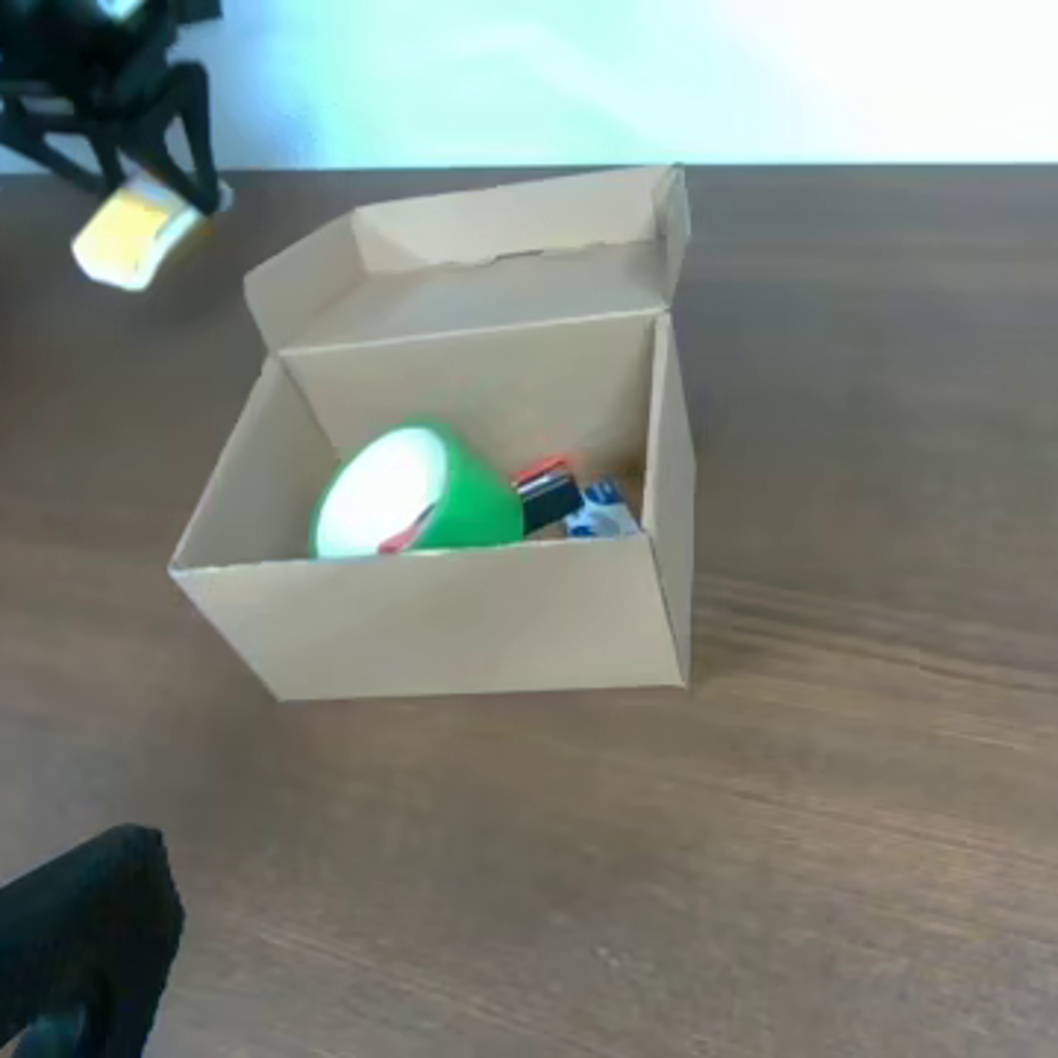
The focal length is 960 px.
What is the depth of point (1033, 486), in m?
0.452
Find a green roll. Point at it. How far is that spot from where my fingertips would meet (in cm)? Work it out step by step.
Where the fingertips would meet: pixel (627, 875), depth ≈ 9.5 cm
Green roll: pixel (412, 483), depth ≈ 41.8 cm
Forward = object depth − fingertip depth = 41.8 − 9.5 = 32.3 cm
Right of the fingertips ≈ -9.4 cm
Down from the fingertips ≈ -5.3 cm
Total distance = √(forward² + right² + down²) = √(32.3² + (-9.4)² + (-5.3)²) = 34.1 cm
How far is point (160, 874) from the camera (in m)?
0.093
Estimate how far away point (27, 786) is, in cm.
43.6
